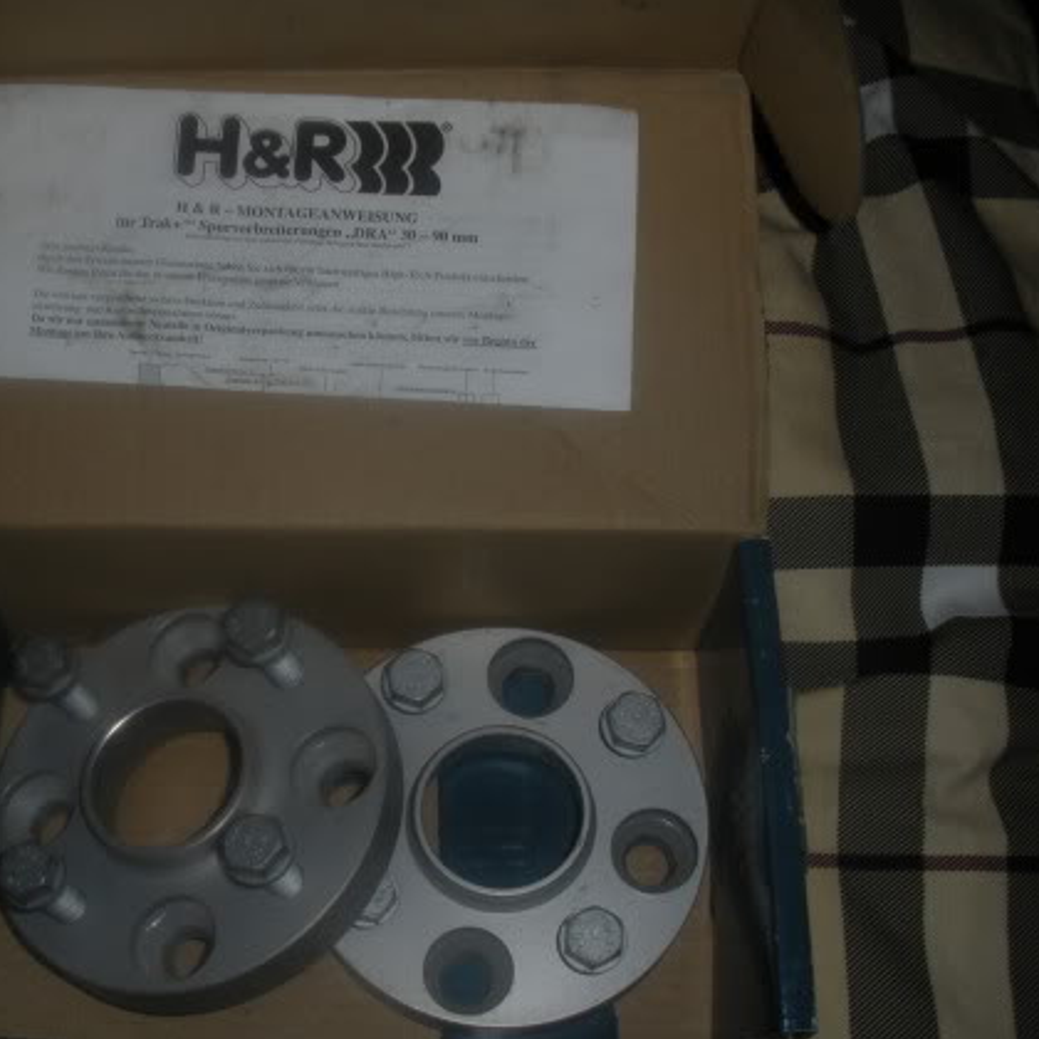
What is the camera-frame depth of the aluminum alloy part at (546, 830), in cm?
52.2
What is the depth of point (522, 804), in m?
0.51
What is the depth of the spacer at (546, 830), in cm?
52.2
